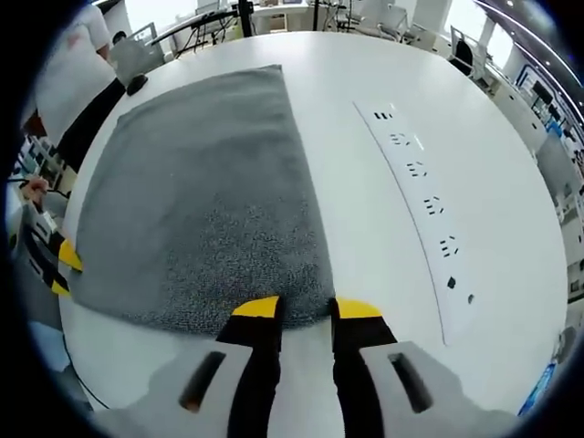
What's the distance to point [437, 94] from the camera position?
roughly 25.0 cm
Can you tell how far point [185, 340] is from the camera?
roughly 10.6 cm
Give me the range from the camera to point [386, 285].
roughly 12.7 cm
what depth is point [262, 287] at
roughly 12.3 cm
Taking depth into account, what's the distance between point [430, 340] and point [437, 94]?
roughly 40.0 cm
